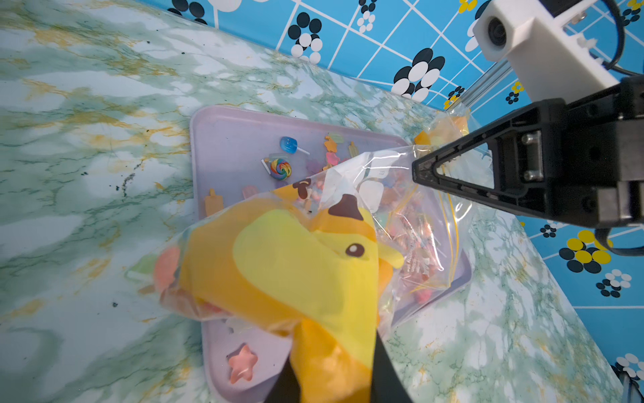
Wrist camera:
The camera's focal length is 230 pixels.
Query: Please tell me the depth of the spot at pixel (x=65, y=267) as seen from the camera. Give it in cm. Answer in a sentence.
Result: The distance from the camera to the spot at pixel (x=65, y=267) is 15.3 cm.
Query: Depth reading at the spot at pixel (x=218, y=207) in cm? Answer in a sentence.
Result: The z-distance from the camera to the spot at pixel (x=218, y=207) is 22.0 cm.
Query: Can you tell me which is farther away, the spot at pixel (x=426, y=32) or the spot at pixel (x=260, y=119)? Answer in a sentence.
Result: Between the spot at pixel (x=426, y=32) and the spot at pixel (x=260, y=119), the greater distance from the camera belongs to the spot at pixel (x=426, y=32).
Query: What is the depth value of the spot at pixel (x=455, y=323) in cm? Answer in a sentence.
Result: The spot at pixel (x=455, y=323) lies at roughly 31.2 cm from the camera.
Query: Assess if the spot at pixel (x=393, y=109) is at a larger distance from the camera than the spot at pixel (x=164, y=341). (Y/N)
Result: Y
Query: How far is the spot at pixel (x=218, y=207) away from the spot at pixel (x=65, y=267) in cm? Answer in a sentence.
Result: A straight line from the spot at pixel (x=218, y=207) to the spot at pixel (x=65, y=267) would be 10.2 cm long.
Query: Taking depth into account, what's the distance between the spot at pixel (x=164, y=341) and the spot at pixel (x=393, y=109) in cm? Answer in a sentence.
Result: The Euclidean distance from the spot at pixel (x=164, y=341) to the spot at pixel (x=393, y=109) measures 54.4 cm.
